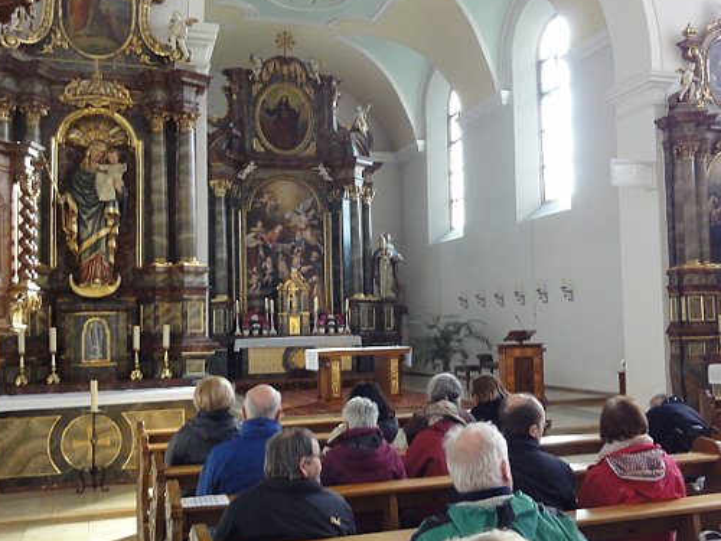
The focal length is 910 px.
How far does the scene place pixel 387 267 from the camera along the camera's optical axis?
705 inches

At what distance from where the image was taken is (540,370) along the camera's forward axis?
39.7 ft

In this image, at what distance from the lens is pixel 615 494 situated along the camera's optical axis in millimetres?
3902

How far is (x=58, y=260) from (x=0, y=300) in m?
4.24

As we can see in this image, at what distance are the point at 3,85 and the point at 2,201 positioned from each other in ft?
13.8

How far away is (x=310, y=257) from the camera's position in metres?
17.8

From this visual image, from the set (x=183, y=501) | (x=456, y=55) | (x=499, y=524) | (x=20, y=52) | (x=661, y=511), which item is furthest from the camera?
(x=456, y=55)

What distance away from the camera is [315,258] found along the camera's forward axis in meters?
17.8

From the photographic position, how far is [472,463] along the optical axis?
2818 mm

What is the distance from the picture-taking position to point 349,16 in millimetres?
16893

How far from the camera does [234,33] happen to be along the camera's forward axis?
18208mm

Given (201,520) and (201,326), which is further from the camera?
(201,326)

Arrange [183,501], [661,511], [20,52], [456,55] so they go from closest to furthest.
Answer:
[661,511] < [183,501] < [20,52] < [456,55]

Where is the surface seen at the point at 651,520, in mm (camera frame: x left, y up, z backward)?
(-1224, -1051, -3767)

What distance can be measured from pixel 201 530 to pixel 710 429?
394cm

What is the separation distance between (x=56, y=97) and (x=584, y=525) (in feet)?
25.8

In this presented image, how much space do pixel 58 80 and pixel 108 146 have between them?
2.72 ft

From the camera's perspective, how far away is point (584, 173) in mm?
14068

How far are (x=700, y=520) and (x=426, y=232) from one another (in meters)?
16.3

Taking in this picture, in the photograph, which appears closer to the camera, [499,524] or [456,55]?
[499,524]

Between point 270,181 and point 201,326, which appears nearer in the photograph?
point 201,326

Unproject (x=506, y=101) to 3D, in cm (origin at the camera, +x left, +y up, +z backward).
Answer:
(-264, 304, -1622)

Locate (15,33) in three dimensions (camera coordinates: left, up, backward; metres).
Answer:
(3.47, 2.38, -9.33)
